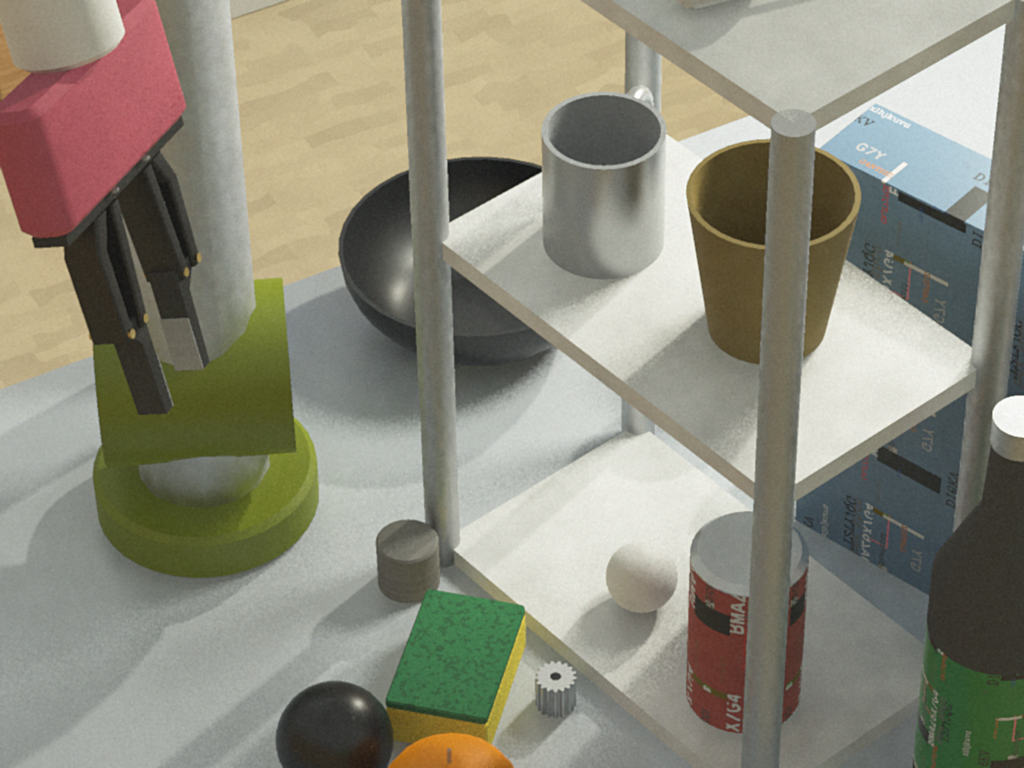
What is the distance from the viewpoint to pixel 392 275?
88.03 inches

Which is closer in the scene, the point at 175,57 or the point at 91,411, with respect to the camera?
the point at 175,57

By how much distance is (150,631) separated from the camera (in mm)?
2022

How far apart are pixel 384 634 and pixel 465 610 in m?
0.062

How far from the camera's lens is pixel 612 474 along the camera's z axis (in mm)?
2097

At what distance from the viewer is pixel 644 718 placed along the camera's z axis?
6.419 ft

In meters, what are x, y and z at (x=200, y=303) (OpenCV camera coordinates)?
(-0.179, -0.046, 1.951)

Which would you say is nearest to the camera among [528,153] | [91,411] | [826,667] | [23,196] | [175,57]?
[23,196]

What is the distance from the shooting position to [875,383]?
1.796 metres

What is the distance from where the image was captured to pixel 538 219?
1.900 m

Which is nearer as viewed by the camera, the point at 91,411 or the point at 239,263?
the point at 239,263

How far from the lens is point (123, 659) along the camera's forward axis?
2006 millimetres

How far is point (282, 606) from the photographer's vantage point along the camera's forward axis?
6.679ft

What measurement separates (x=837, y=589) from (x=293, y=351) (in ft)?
1.341

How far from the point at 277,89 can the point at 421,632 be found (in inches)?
73.38

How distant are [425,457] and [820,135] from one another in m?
0.498

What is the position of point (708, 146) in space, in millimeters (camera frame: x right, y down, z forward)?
(136, -165, 2355)
